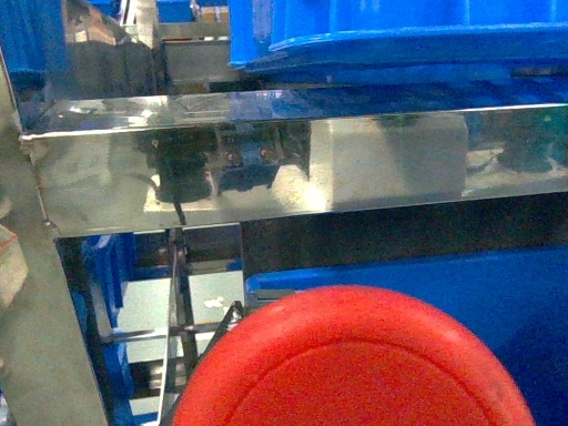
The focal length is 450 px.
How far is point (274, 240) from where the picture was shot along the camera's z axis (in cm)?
49.9

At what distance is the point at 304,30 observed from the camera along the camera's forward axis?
14.5cm

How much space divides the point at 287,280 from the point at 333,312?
16.75 inches

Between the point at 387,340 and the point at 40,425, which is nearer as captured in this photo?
the point at 387,340

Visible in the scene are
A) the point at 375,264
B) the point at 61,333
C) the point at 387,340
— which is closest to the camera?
the point at 387,340

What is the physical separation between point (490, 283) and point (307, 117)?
482 mm

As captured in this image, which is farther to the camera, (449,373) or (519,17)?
(519,17)

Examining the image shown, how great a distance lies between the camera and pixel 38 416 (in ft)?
0.579

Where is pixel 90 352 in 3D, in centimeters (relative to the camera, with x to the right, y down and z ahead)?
(-7.5, 5.4, 17.0)

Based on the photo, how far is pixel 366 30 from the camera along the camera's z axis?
130 millimetres

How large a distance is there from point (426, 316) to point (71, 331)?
136mm

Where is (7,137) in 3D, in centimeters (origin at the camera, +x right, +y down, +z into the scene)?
(-7.9, -2.2, 12.5)

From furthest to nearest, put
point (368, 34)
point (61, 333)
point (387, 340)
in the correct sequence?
point (61, 333) > point (368, 34) > point (387, 340)

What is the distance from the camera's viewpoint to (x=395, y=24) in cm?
13.0

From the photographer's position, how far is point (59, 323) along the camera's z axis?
0.158 m

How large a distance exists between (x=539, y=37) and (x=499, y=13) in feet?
0.045

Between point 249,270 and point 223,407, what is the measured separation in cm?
42.9

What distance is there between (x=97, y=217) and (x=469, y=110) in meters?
0.127

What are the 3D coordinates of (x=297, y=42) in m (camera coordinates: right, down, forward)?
(0.004, -0.052, 0.136)

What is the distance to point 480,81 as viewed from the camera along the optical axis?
0.191m

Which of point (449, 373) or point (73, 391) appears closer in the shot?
point (449, 373)

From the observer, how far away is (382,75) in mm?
185

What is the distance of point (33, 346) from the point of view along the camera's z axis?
160 millimetres
